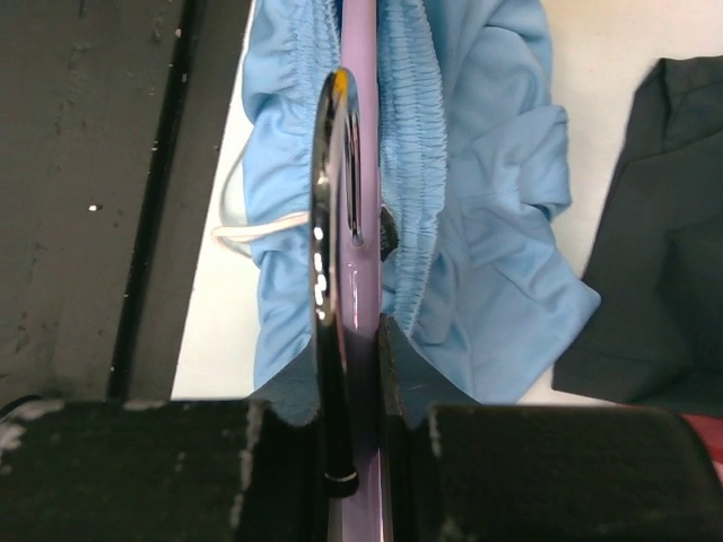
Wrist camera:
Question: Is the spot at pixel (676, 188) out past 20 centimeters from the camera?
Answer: Yes

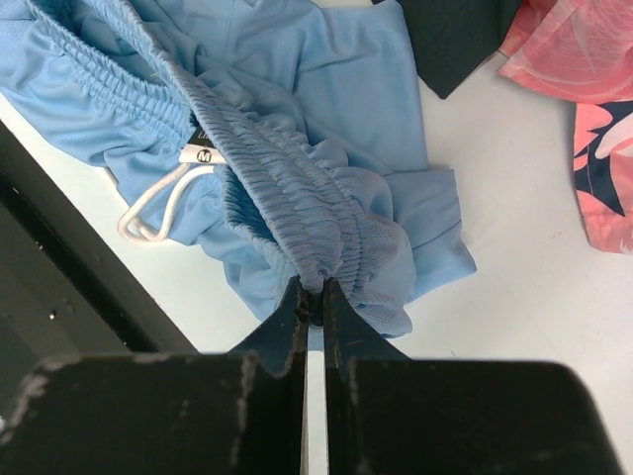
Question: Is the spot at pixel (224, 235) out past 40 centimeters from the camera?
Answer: No

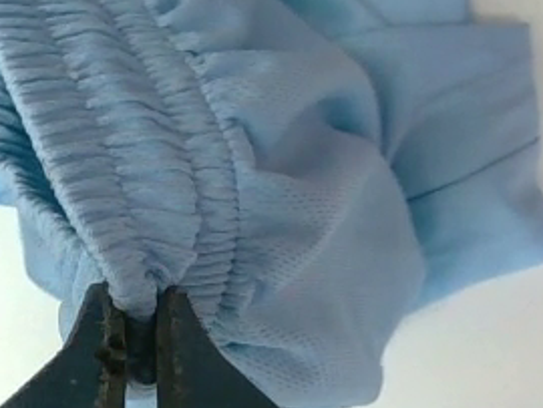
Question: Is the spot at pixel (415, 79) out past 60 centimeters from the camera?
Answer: No

